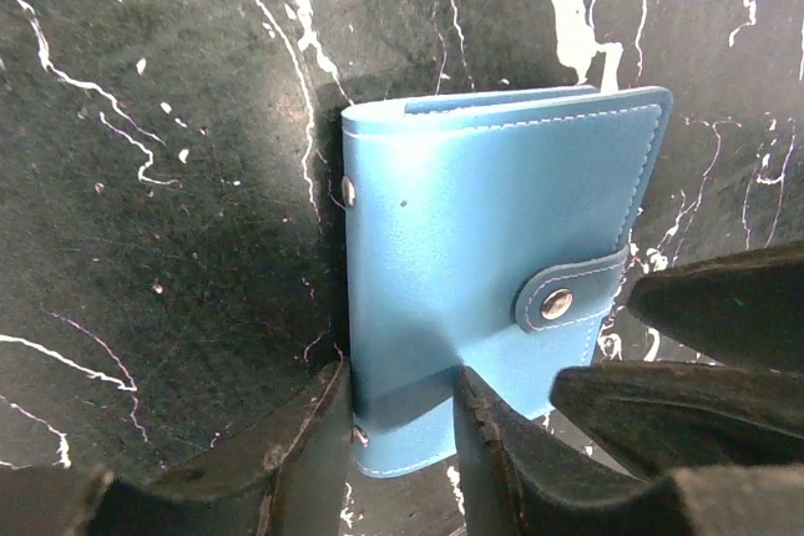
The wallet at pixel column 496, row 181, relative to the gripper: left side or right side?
right
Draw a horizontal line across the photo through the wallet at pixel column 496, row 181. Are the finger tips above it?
no
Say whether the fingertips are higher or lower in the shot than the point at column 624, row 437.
higher
